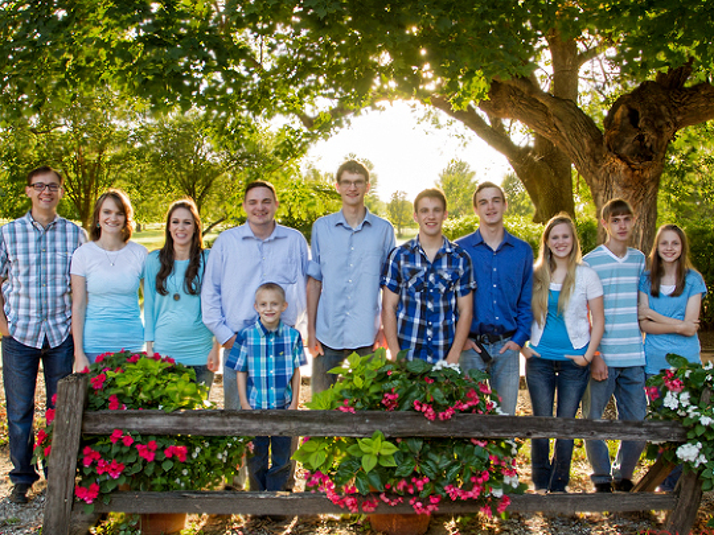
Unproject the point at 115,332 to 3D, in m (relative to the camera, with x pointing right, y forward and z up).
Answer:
(-1.64, 4.38, -0.44)

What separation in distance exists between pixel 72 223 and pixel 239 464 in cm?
204

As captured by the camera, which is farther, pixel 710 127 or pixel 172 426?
pixel 710 127

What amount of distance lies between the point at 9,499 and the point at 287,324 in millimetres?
2382

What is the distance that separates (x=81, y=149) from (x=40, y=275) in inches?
835

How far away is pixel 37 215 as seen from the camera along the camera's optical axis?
14.6 feet

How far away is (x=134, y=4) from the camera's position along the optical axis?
6365 mm

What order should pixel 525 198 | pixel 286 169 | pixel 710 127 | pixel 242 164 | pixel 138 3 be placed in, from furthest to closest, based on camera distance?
pixel 525 198
pixel 242 164
pixel 710 127
pixel 286 169
pixel 138 3

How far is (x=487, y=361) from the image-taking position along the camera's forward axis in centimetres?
430

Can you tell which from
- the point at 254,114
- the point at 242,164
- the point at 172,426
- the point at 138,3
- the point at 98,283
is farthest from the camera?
the point at 242,164

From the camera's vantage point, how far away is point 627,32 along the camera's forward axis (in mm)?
6494

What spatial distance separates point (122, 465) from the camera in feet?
11.8

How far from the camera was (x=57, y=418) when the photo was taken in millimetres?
3587

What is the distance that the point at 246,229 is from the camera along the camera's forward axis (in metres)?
4.38

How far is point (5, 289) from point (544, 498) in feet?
12.5

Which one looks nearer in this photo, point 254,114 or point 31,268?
point 31,268

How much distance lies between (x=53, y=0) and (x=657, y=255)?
6.27 metres

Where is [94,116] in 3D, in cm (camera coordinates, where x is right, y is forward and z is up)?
(-908, 2250, 520)

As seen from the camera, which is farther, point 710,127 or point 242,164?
point 242,164

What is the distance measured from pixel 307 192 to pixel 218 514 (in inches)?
279

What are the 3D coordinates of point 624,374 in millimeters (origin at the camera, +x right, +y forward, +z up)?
(1841, 4415, -738)

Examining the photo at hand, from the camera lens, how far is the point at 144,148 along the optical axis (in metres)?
25.4

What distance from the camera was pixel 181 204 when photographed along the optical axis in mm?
4398
